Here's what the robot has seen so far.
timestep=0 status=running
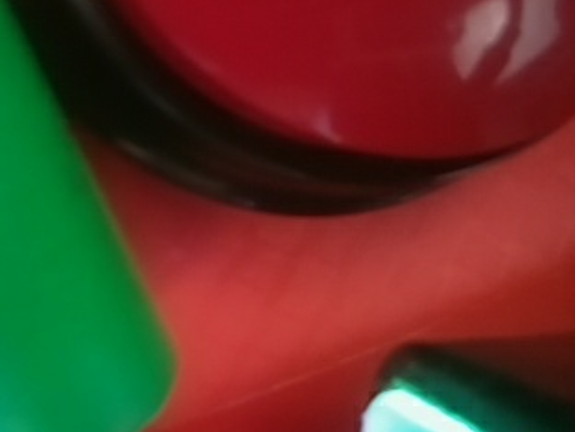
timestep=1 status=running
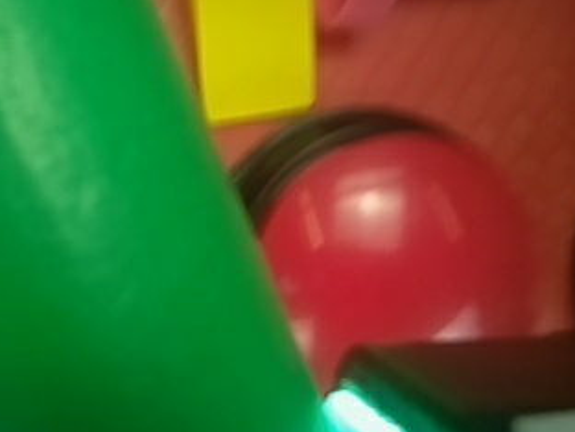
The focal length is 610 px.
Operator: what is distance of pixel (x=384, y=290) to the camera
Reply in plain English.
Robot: From the viewpoint of this photo, pixel (x=384, y=290) is 14.7 centimetres away.
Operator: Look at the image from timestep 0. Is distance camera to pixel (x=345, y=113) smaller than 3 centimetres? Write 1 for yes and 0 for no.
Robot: 0
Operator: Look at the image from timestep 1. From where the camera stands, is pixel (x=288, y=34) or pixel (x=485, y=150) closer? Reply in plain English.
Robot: From the camera's viewpoint, the closer of pixel (x=288, y=34) and pixel (x=485, y=150) is pixel (x=288, y=34).
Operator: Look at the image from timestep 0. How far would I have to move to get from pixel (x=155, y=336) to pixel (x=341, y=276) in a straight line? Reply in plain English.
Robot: Pixel (x=155, y=336) and pixel (x=341, y=276) sit about 3.8 centimetres from each other.
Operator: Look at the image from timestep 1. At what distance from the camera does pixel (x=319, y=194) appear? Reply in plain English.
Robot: The scene depth at pixel (x=319, y=194) is 14.3 centimetres.
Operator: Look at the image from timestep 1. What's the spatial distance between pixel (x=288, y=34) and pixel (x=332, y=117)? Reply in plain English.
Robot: The direct distance between pixel (x=288, y=34) and pixel (x=332, y=117) works out to 2.4 centimetres.
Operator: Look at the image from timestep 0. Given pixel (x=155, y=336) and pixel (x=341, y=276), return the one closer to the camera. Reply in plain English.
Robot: Looking at pixel (x=155, y=336) and pixel (x=341, y=276), what sits nearer the lens is pixel (x=155, y=336).
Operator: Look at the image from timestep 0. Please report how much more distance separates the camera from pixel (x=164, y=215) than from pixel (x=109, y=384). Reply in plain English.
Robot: From the camera, pixel (x=164, y=215) is more distant than pixel (x=109, y=384) by 2.6 centimetres.
